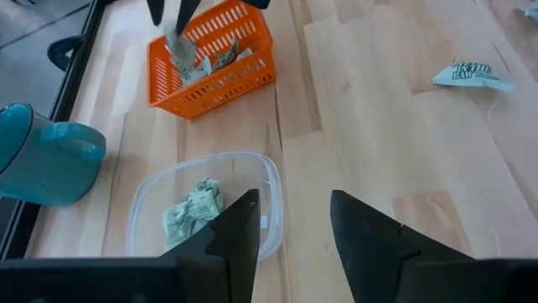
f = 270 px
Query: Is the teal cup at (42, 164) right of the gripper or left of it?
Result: I'd say left.
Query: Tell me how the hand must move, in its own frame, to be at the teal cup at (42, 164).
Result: Move the gripper 10.5 inches to the left, 2.3 inches down and 7.2 inches forward.
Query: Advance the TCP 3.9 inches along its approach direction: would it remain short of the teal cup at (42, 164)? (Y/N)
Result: Y.
